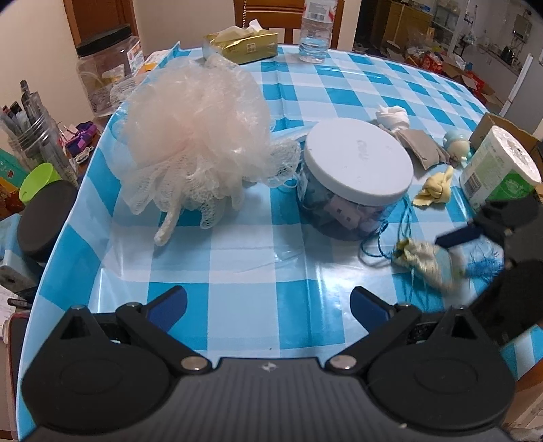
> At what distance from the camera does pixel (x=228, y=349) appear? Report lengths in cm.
Estimated at 17.2 centimetres.
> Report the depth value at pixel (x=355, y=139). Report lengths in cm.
Roughly 19.7 centimetres.
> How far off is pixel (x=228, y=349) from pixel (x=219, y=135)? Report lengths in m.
approx 0.154 metres
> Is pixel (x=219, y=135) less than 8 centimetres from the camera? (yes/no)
No
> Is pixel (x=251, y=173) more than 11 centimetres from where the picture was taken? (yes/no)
Yes
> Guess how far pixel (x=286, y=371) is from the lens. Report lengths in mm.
Close to 55 millimetres.
